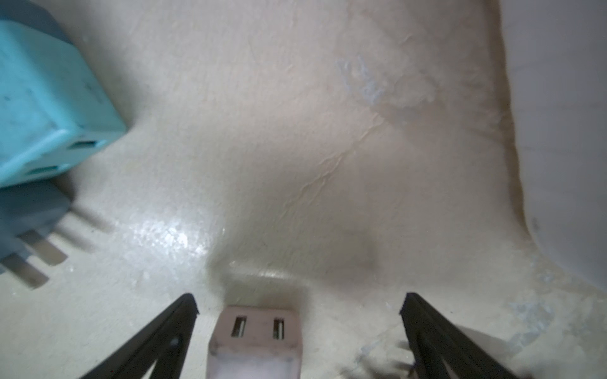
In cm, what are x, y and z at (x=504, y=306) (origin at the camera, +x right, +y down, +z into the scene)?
(11.7, 6.3, 12.1)

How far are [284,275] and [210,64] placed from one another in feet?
0.314

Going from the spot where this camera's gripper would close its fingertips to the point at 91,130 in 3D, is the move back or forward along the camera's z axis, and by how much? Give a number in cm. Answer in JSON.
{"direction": "back", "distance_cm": 2.3}

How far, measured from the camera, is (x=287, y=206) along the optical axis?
101 millimetres

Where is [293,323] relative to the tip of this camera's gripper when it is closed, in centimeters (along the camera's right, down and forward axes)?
(-0.4, 0.9, 0.6)

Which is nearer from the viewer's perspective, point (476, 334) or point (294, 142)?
point (294, 142)

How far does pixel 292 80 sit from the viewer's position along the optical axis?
0.300 feet

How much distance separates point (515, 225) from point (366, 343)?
0.099 meters

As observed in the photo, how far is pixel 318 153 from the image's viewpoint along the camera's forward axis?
0.098 meters

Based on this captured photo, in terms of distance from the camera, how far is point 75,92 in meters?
0.070

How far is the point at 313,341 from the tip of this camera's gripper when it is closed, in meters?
0.036

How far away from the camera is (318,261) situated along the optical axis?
0.354 feet

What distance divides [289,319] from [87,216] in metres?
0.103

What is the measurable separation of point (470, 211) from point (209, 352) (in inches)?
5.35

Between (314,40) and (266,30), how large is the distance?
0.066ft

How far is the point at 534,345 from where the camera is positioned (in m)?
0.128

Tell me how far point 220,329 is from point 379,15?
14.3cm

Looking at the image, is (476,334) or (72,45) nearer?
(72,45)

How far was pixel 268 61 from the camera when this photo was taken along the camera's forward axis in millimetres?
89

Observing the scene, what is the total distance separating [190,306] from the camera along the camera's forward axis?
0.304 feet

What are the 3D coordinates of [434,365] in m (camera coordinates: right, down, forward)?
(0.051, 0.062, 0.080)

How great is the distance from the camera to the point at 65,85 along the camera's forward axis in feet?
0.223

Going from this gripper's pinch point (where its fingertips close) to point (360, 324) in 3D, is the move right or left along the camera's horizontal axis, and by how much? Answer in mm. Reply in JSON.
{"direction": "right", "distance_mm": 33}

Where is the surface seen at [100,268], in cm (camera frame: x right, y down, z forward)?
(-9.4, 3.5, 10.1)
